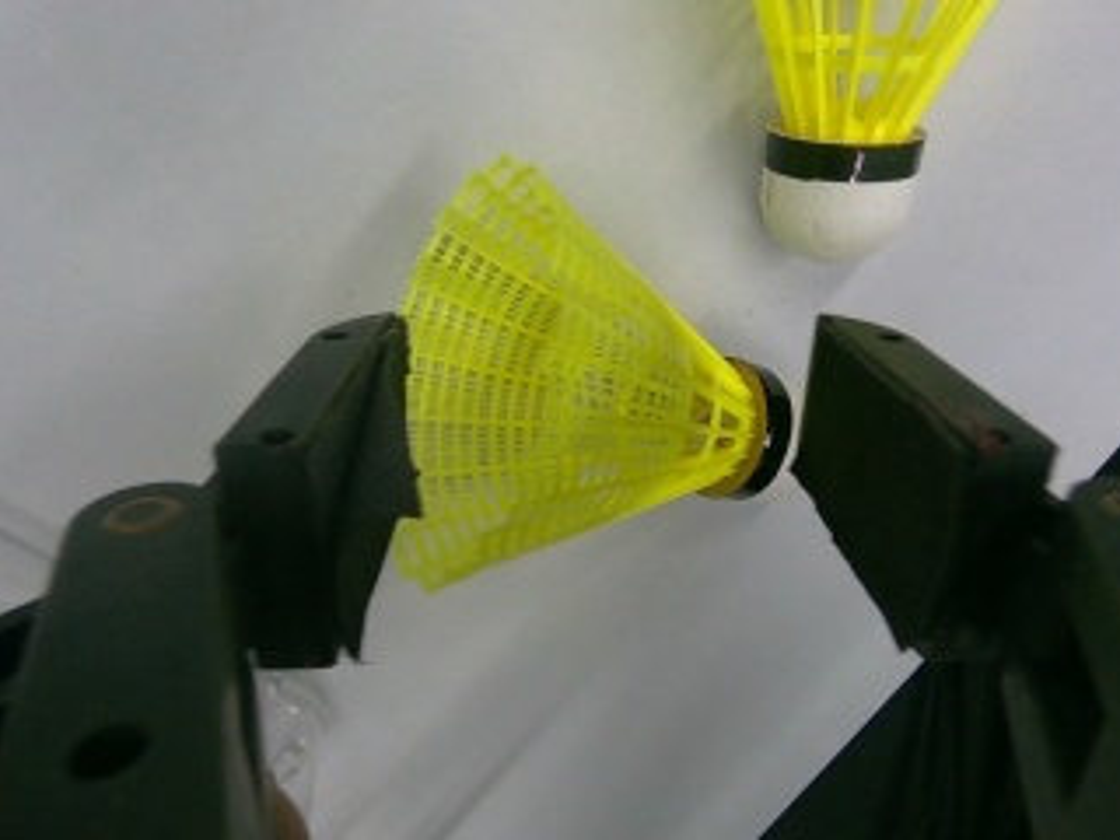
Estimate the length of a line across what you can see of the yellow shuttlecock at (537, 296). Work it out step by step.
Real span ~ 6.7 cm
Endpoints: (497, 161), (605, 520)
Apparent span = sqrt((605 - 497)**2 + (520 - 161)**2) = 375 px
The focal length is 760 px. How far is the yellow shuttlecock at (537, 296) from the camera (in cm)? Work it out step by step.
Distance from the camera = focal length * real span / apparent span = 760 * 6.7 / 375 = 13.6 cm
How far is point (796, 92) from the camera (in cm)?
12.5
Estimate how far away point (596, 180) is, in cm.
14.3
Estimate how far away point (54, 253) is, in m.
0.129
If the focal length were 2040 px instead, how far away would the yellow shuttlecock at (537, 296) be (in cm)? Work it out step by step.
Distance from the camera = focal length * real span / apparent span = 2040 * 6.7 / 375 = 36.4 cm
